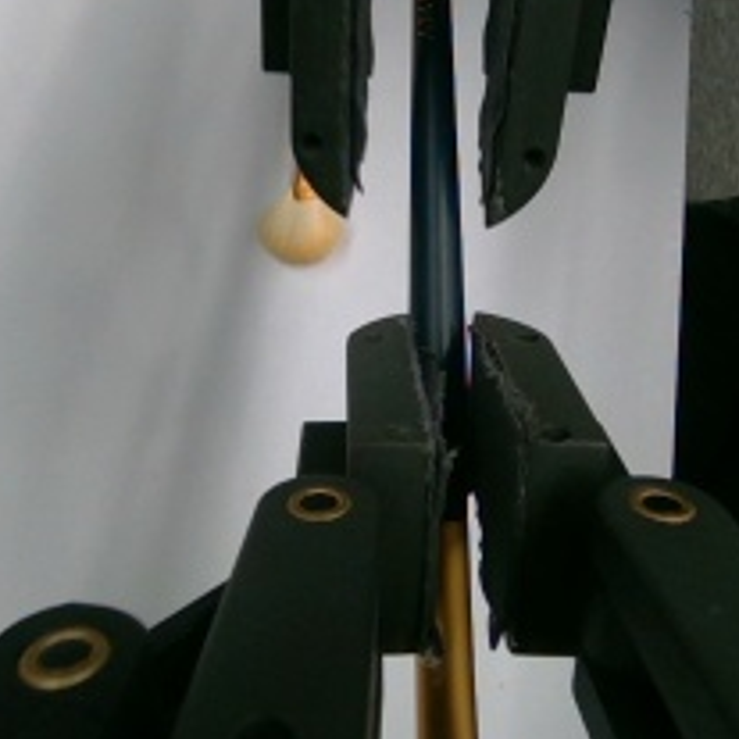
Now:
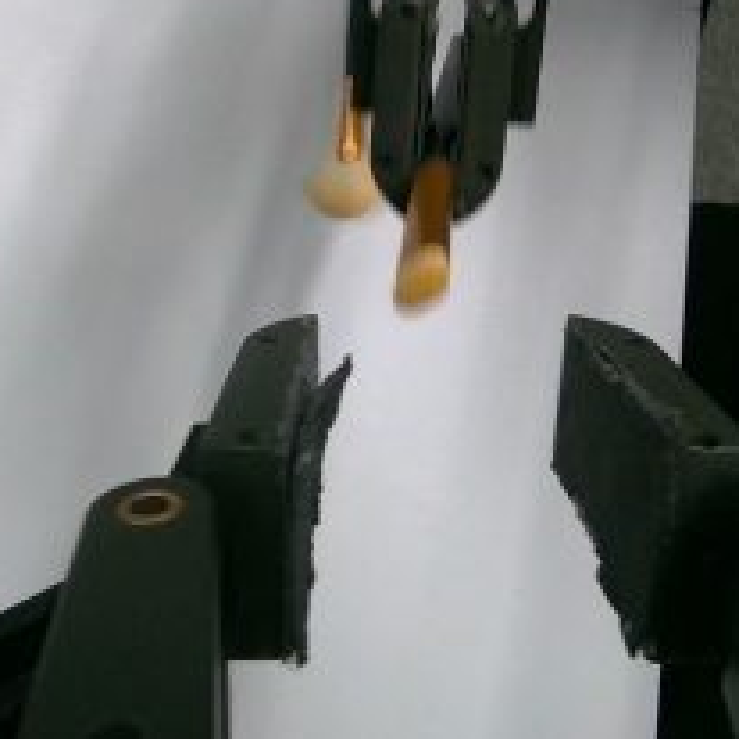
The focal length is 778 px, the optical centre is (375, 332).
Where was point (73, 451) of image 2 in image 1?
[0, 539]
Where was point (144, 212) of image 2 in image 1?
[75, 259]
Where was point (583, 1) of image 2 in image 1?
hidden
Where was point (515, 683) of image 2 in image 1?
out of view
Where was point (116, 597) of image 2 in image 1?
on the gripper
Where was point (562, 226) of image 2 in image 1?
[541, 260]
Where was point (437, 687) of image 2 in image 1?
out of view
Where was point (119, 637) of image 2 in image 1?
on the gripper
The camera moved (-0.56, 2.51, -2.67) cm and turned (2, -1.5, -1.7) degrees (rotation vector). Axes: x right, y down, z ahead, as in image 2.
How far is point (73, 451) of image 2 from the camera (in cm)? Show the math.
Same point in image 1: (0, 539)
Lens distortion: small
With the camera's turn undone = (0, 539) rotated by (-2, 1.5, 1.7) degrees = (15, 555)
Parallax in y = 555 − 451 = 104 px
Pixels from centre = 555 − 332 = 223 px
Depth = (focal length × move down − pixels from centre × move ahead) ÷ parallax = (778 × 2.51 − 223 × (-2.67)) ÷ 104 = (1952.78 − (-595.41)) ÷ 104 = 2548.19 ÷ 104 = 24.5 cm
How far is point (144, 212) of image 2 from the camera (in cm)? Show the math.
Same point in image 1: (75, 259)
Lens distortion: small
With the camera's turn undone = (75, 259) rotated by (-2, 1.5, 1.7) degrees = (101, 278)
Parallax in y = 278 − 212 = 66 px
Pixels from centre = 278 − 332 = -54 px
Depth = (focal length × move down − pixels from centre × move ahead) ÷ parallax = (778 × 2.51 − (-54) × (-2.67)) ÷ 66 = (1952.78 − 144.18) ÷ 66 = 1808.6 ÷ 66 = 27.4 cm
